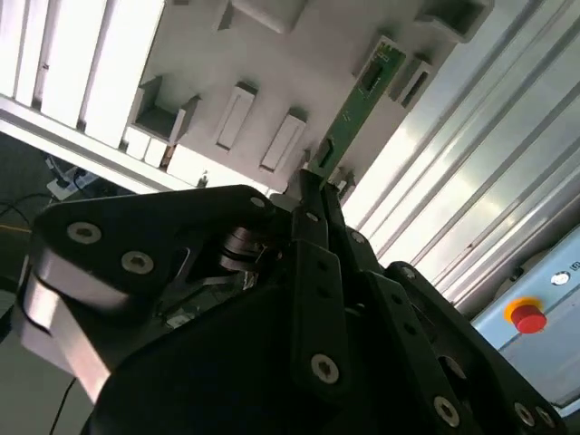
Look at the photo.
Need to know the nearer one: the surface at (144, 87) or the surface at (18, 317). The surface at (18, 317) is closest.
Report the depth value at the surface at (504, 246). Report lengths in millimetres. The camera is 383 millimetres from the surface at (504, 246).
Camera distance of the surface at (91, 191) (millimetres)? 1267 millimetres.
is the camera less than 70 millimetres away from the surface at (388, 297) No
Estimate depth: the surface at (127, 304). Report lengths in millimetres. That's 66 millimetres.
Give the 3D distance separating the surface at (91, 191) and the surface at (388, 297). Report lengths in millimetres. It comes to 1385 millimetres.
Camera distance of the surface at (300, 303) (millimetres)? Approximately 76 millimetres.
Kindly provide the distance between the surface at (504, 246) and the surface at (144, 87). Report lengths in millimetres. About 382 millimetres apart.
